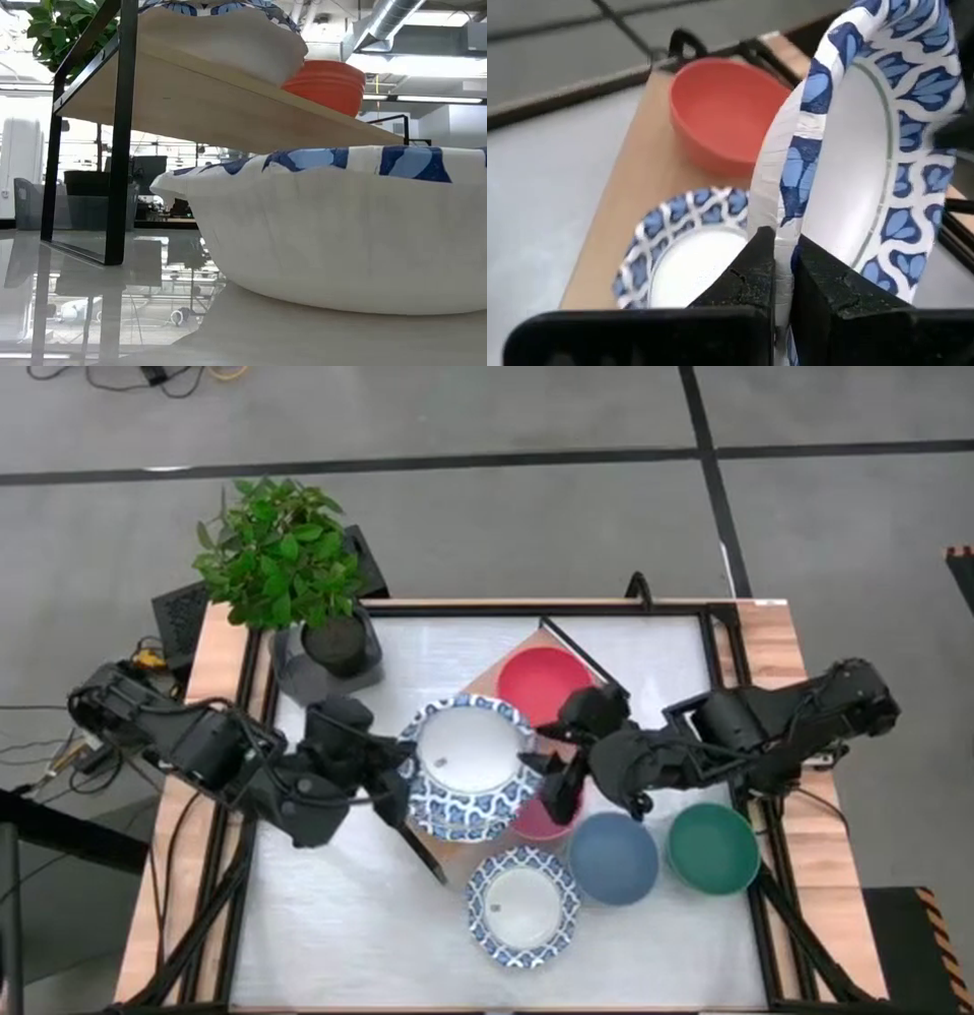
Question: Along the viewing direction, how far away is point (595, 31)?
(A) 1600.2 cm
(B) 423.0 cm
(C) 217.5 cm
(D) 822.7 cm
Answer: (C) 217.5 cm

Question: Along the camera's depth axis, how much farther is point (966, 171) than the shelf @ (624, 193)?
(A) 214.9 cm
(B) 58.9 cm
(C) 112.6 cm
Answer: (A) 214.9 cm

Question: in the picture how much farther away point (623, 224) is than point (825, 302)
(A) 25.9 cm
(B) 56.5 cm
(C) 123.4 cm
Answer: (A) 25.9 cm

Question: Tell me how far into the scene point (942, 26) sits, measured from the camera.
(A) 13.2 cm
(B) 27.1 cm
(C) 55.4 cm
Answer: (A) 13.2 cm

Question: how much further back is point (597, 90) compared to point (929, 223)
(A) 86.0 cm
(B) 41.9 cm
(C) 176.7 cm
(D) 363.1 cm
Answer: (B) 41.9 cm

